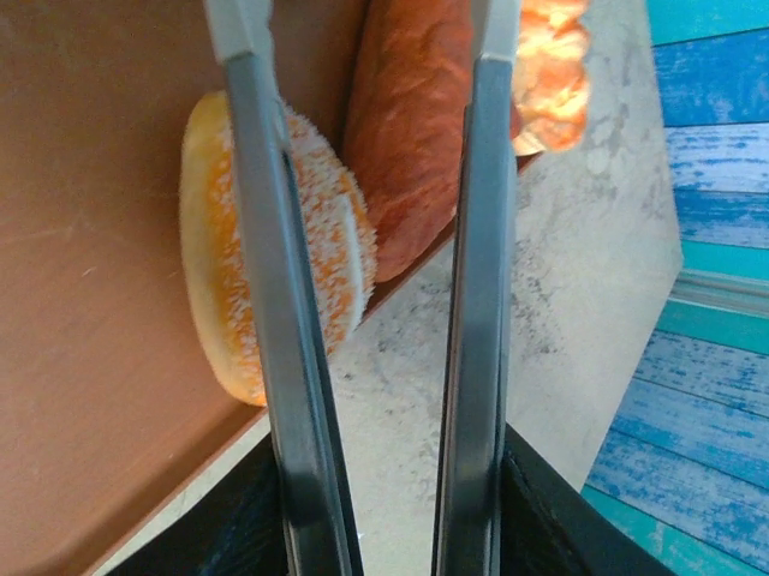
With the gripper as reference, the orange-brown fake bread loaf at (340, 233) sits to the left.
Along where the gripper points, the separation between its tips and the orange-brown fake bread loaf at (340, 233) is 2.9 inches.
